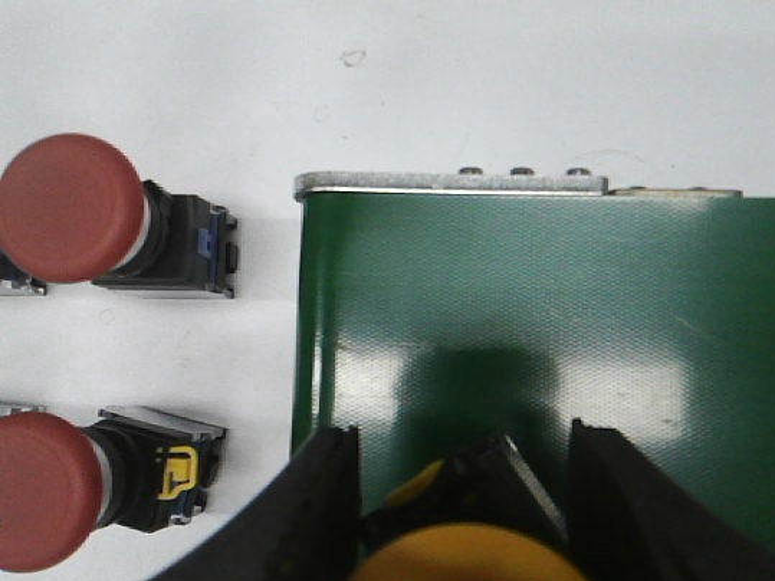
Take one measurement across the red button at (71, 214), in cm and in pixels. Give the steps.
True size ≈ 3.7 cm
Opposite edges: (71, 134), (71, 281)
Size in the image = 281 − 134 = 147 px
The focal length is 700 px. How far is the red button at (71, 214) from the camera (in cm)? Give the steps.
Distance = focal length × true size / size in the image = 700 × 3.7 / 147 = 17.6 cm
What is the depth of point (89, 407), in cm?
24.6
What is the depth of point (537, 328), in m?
0.173
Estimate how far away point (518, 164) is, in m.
0.249
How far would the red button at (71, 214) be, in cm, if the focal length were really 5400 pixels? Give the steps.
Distance = focal length × true size / size in the image = 5400 × 3.7 / 147 = 135.9 cm
